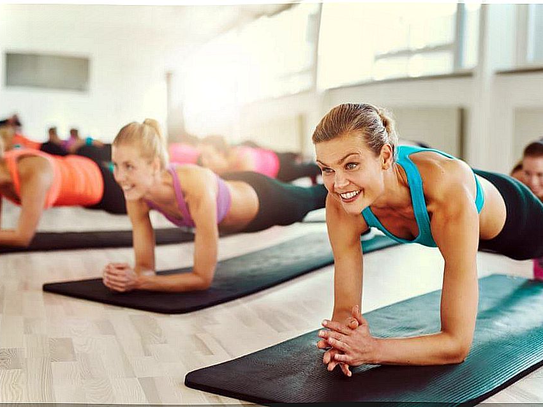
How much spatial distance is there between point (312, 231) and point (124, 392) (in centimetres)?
280

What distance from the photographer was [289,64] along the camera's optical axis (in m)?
5.87

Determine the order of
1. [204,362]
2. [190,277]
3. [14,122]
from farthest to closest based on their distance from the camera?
[14,122] → [190,277] → [204,362]

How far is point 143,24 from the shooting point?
6.52 m

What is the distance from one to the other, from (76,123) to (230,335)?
15.0 feet

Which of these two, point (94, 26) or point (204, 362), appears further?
point (94, 26)

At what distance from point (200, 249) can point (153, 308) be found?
0.29 m

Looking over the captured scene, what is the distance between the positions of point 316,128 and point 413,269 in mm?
1758

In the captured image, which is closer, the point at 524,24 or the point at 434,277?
the point at 434,277

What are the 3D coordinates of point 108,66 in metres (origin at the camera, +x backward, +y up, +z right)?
(-6.49, 1.24, -1.47)

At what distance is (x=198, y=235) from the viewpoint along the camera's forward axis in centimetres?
261

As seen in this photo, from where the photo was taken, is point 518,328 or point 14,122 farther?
point 14,122

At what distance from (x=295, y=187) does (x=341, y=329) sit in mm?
1710

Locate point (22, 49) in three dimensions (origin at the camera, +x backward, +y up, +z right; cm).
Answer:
(-643, 138, -223)

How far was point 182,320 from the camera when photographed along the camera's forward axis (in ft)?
7.86

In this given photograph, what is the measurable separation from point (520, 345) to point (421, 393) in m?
0.59

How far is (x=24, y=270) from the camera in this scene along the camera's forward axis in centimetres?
323

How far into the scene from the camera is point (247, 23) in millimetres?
6275

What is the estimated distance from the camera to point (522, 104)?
5.11 metres

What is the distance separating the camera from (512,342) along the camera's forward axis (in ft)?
6.93

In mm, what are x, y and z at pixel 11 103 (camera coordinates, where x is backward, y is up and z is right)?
(-6409, 897, -2317)

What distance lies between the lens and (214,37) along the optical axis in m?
6.41

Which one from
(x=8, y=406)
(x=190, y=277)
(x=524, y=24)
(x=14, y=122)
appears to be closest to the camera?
(x=8, y=406)
